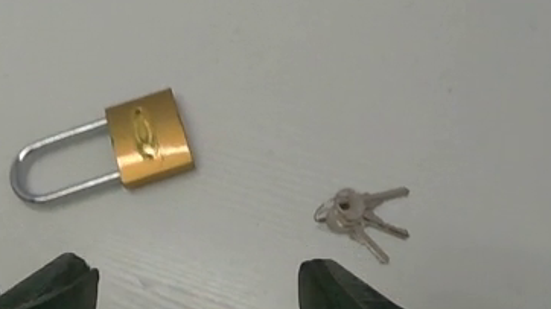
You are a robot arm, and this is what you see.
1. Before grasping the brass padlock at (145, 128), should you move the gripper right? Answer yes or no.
No
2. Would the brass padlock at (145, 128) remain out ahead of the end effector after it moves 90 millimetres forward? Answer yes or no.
Yes
